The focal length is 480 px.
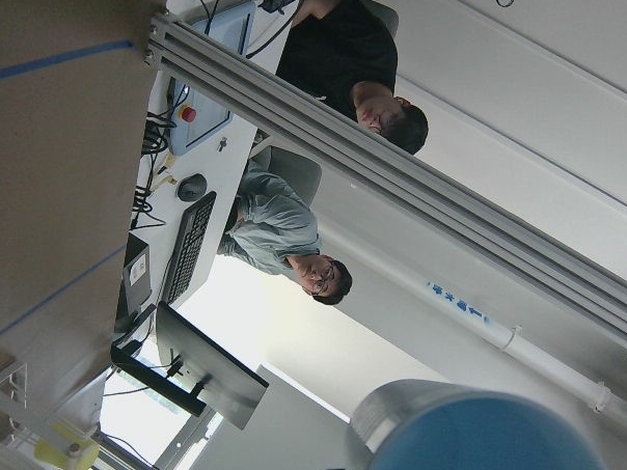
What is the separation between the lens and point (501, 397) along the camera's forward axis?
17.6 cm

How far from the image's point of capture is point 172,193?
46.43 inches

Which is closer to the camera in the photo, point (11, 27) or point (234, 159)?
point (11, 27)

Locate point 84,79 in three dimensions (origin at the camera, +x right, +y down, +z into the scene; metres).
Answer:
(-0.259, -0.176, 0.549)

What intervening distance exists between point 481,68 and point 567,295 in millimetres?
1980

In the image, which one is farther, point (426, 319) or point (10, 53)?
point (426, 319)

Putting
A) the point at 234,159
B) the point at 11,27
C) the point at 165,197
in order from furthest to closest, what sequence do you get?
1. the point at 234,159
2. the point at 165,197
3. the point at 11,27

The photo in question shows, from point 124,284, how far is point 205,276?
0.79 meters

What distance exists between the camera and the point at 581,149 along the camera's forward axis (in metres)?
2.25

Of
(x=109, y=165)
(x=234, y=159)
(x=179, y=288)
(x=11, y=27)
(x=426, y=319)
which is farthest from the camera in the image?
(x=426, y=319)

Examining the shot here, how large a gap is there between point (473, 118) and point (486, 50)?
327mm

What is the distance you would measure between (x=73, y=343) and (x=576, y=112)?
221.0 centimetres

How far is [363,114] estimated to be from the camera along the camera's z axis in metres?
1.60

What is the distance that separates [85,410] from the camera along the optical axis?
1.17m

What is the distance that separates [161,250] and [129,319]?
0.20 m

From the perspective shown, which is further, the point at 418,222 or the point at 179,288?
the point at 179,288

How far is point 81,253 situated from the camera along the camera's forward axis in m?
0.75

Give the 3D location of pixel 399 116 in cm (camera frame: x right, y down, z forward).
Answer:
(27.9, -38.5, 157.4)

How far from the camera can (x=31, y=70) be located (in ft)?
1.56

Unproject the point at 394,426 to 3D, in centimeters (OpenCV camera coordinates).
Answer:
(2.8, 6.6, 16.4)

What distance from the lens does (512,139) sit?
93.32 inches

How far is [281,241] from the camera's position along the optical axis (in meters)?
1.92

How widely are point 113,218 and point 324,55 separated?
111.4cm
